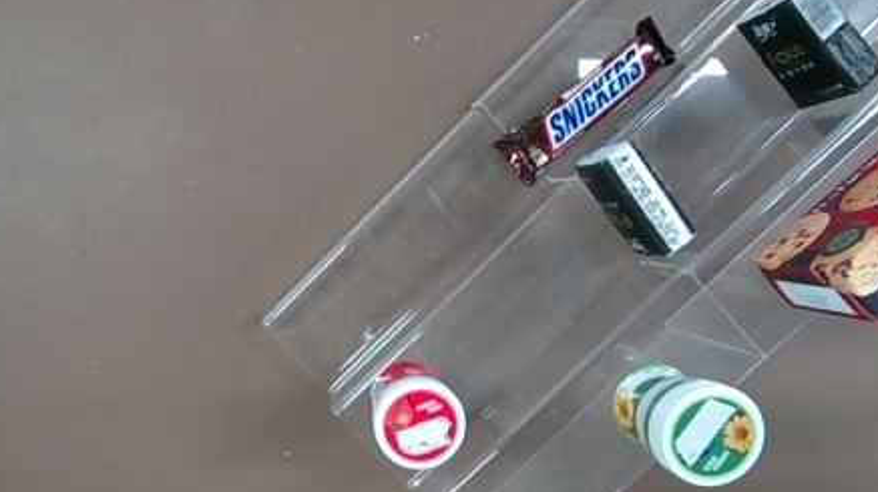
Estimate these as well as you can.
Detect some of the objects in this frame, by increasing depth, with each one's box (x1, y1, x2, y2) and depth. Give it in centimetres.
green white round container: [615, 365, 765, 486]; 39.1 cm
chocolate candy bar: [577, 143, 695, 257]; 42.8 cm
red white round container: [372, 361, 466, 470]; 43.0 cm
chocolate candy bar: [494, 18, 675, 187]; 50.7 cm

